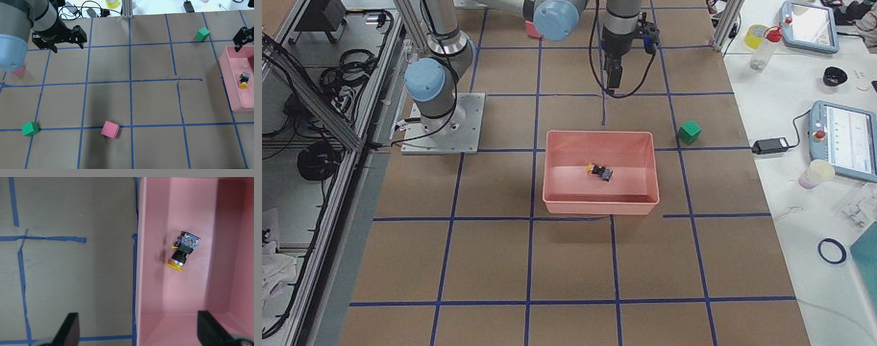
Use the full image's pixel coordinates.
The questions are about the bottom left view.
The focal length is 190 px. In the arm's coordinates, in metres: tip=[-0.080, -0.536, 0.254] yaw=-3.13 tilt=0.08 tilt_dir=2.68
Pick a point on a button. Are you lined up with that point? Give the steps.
Button: at (183, 252)
Going straight down, the gripper lands at: (120, 257)
Error right in the picture ≈ 0.123 m
Error up in the picture ≈ 0.012 m
Picture right, in the arm's axes = (cos(yaw), sin(yaw)) = (cos(-3.13), sin(-3.13)) = (-1.000, -0.012)
Picture up, in the arm's axes = (-sin(yaw), cos(yaw)) = (0.012, -1.000)
Move = error right · picture right + error up · picture up = 0.123 · (-1.000, -0.012) + 0.012 · (0.012, -1.000) = (-0.123, -0.013) m
New position = tip + move = (-0.080, -0.536) + (-0.123, -0.013) = (-0.203, -0.549) m
Distance to move = √((-0.123)² + (-0.013)²) = 0.124 m
Lined up (within 0.02 m)? 0.124 ≥ 0.02, so no
